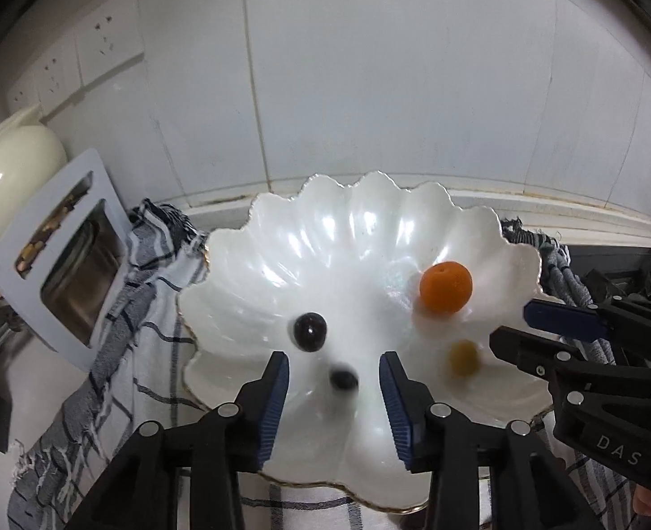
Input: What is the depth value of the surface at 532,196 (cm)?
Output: 31.3 cm.
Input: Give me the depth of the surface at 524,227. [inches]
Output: 12.9 in.
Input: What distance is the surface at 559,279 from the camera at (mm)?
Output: 211 mm.
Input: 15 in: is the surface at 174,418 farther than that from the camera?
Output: No.
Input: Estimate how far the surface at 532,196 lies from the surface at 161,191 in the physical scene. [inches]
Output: 19.8 in.
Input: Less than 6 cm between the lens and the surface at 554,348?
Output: No.
